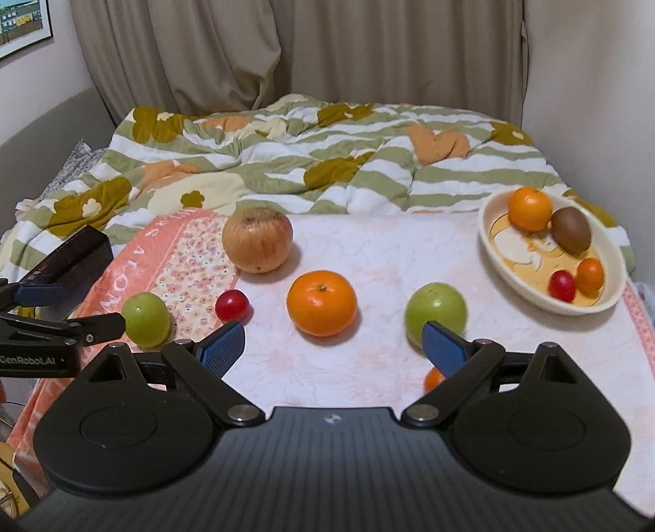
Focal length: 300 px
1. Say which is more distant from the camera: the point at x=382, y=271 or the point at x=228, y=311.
the point at x=382, y=271
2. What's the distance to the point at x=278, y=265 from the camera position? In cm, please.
30.1 centimeters
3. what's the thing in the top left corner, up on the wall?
It's a framed picture, only partly in view.
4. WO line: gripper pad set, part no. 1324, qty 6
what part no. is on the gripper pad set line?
Part no. 1324
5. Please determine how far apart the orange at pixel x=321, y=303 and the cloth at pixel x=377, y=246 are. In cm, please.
11.9 centimeters
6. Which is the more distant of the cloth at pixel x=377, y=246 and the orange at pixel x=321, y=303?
the cloth
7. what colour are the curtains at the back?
The curtains are a greyish beige.
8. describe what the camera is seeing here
A black robot gripper is over a bed with a striped floral cover and a pale cloth, with various round fruits laid out and a few more in a shallow dish on the right.
